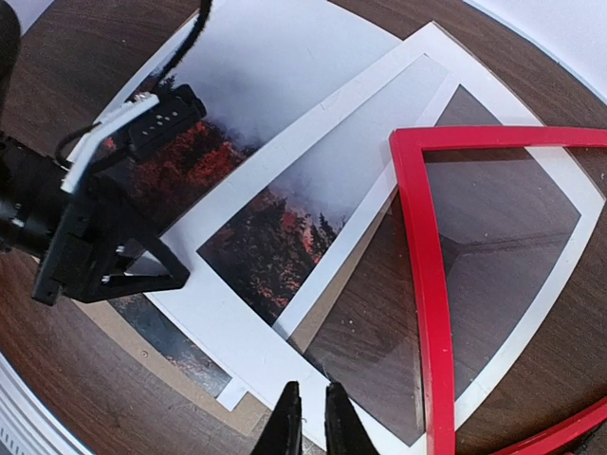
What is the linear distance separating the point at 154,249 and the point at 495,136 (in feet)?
0.984

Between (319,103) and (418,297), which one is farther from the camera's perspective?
(319,103)

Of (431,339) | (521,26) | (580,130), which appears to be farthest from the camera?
(521,26)

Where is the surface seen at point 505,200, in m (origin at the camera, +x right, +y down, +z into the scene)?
(0.192, -0.024, 0.273)

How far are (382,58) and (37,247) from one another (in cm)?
33.9

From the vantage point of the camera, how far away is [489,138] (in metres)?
0.260

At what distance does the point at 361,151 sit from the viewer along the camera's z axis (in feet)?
0.912

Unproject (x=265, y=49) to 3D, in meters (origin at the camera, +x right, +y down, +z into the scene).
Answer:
(-0.045, -0.185, 0.303)

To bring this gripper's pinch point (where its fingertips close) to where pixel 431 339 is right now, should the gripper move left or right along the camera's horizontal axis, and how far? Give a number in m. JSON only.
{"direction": "right", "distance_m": 0.094}

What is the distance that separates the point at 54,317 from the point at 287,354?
0.248 m

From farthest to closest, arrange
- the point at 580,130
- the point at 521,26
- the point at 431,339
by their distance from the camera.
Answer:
the point at 521,26 > the point at 580,130 > the point at 431,339

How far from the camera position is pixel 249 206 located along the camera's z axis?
269mm

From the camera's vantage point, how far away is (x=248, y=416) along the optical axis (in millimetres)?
236

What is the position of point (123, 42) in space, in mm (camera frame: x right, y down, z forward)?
(-234, -232, 315)

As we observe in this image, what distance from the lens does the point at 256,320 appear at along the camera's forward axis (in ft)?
0.823

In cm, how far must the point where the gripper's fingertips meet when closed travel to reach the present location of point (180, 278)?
15.1

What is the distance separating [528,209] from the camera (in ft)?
0.890

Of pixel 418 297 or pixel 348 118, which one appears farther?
pixel 348 118

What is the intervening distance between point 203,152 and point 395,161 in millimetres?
172

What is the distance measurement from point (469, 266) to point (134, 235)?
0.265 meters

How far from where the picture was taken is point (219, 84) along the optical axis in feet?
0.966

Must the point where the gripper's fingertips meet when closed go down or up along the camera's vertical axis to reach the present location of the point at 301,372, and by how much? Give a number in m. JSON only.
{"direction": "down", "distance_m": 0.065}

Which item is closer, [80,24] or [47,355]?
[47,355]

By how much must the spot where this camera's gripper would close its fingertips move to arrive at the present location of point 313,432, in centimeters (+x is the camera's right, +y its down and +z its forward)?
(0.3, 12.1, 14.1)

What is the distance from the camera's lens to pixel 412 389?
0.789 ft

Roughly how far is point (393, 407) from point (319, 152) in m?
0.231

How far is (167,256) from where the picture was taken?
0.195 metres
